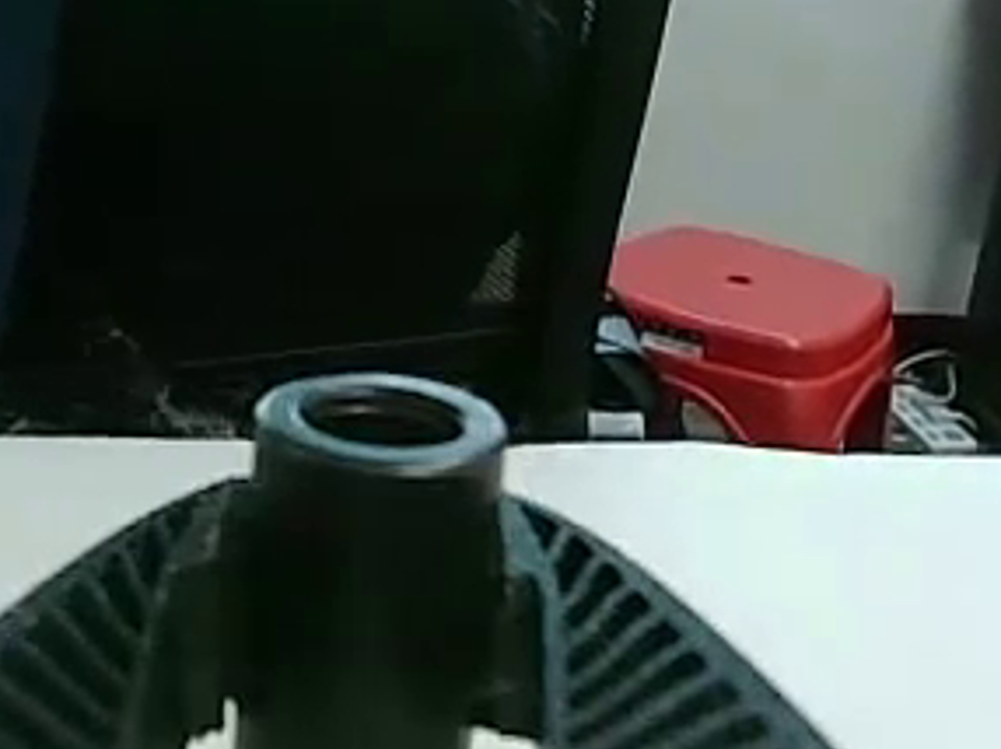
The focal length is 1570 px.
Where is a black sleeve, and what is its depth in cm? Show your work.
Position in the image: (379, 470)
Opposite edges: (234, 634), (496, 640)
Apparent span = √((496 - 234)² + (640 - 634)²) = 262 px
Physical span ≈ 2.1 cm
Depth = focal length × physical span / apparent span = 1570 × 2.1 / 262 = 12.6 cm
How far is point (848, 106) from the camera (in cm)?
260.7
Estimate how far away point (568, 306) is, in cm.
86.8
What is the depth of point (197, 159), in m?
0.741
